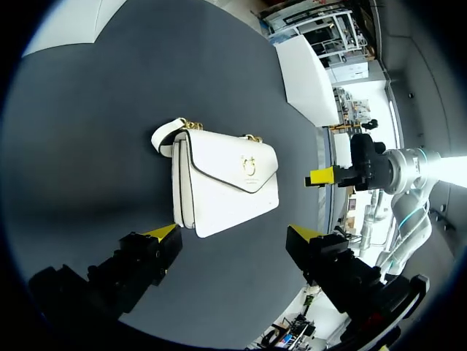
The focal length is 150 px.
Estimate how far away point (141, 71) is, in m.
0.173
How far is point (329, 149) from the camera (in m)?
1.084
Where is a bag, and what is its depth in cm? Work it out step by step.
Pixel: (222, 183)
Edges: (208, 131), (236, 224)
Size in pixels = √((236 − 208)² + (224 − 131)²) = 97 px
Physical size ≈ 14.2 cm
Depth = focal length × physical size ÷ size in pixels = 150 × 14.2 ÷ 97 = 22.0 cm
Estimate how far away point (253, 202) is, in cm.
25.7
